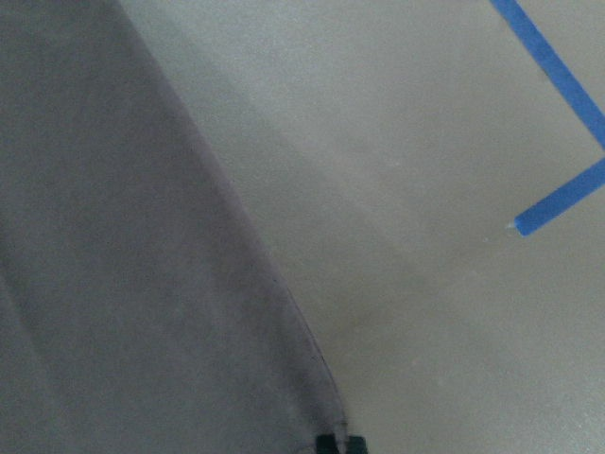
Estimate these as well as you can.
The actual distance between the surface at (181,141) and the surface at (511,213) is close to 16.1cm.
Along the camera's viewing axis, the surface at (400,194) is 21.0cm out.
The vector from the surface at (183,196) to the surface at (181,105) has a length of 4.7cm.
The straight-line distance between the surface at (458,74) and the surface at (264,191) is 11.1cm.
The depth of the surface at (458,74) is 21.4cm.
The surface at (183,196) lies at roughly 20.6cm from the camera.
